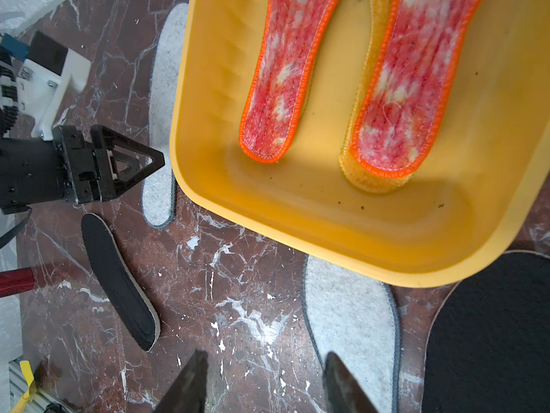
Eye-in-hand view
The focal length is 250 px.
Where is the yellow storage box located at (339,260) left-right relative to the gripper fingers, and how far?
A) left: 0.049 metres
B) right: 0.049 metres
B) right: 0.049 metres

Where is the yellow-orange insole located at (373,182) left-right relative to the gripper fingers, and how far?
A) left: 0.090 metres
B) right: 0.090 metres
B) right: 0.090 metres

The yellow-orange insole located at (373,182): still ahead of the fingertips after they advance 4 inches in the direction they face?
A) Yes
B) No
A) Yes

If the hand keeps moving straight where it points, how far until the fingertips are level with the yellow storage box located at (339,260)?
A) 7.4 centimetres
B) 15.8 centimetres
A) 7.4 centimetres

